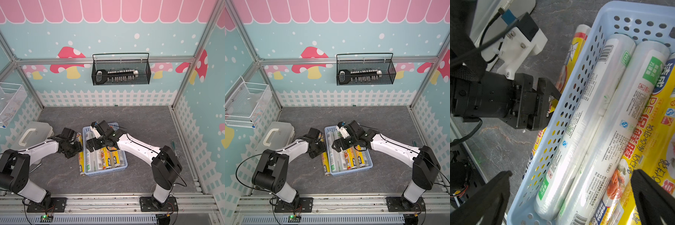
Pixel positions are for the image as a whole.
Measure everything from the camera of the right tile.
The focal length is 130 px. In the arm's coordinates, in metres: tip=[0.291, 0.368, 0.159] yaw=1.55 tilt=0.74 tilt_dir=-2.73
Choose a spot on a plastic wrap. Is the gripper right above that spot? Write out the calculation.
Plastic wrap: at (616, 127)
Spot straight below the gripper: (594, 159)
Offset right in the picture ≈ 0.033 m
Offset up in the picture ≈ 0.045 m
Picture right, in the arm's axes = (cos(yaw), sin(yaw)) = (cos(1.55), sin(1.55)) = (0.021, 1.000)
Picture up, in the arm's axes = (-sin(yaw), cos(yaw)) = (-1.000, 0.021)
Move = offset right * picture right + offset up * picture up = 0.033 * (0.021, 1.000) + 0.045 * (-1.000, 0.021) = (-0.044, 0.034) m
Goal = tip + move = (0.291, 0.368) + (-0.044, 0.034) = (0.247, 0.402) m
Distance to move = sqrt((-0.044)^2 + 0.034^2) = 0.056 m
Lined up (within 0.02 m)? 0.056 >= 0.02, so no
